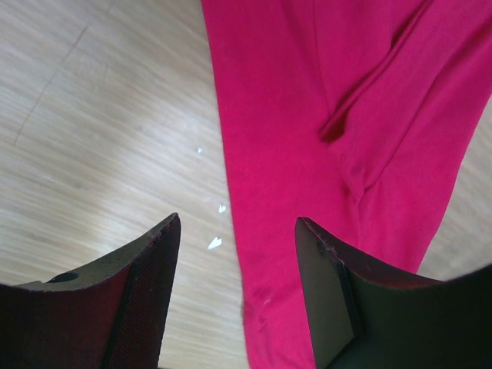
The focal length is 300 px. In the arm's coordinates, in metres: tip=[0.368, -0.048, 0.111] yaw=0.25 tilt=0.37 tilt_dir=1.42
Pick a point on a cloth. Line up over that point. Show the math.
Cloth: at (352, 100)
Where the gripper would land: (221, 145)
Error right in the picture ≈ 0.096 m
Error up in the picture ≈ 0.034 m
Picture right, in the arm's axes = (cos(yaw), sin(yaw)) = (cos(0.25), sin(0.25)) = (0.969, 0.247)
Picture up, in the arm's axes = (-sin(yaw), cos(yaw)) = (-0.247, 0.969)
Move = error right × picture right + error up × picture up = 0.096 × (0.969, 0.247) + 0.034 × (-0.247, 0.969) = (0.085, 0.057) m
Goal = tip + move = (0.368, -0.048) + (0.085, 0.057) = (0.453, 0.009) m
Distance to move = √(0.085² + 0.057²) = 0.102 m
Lined up to begin with (within 0.02 m)? 0.102 ≥ 0.02, so no
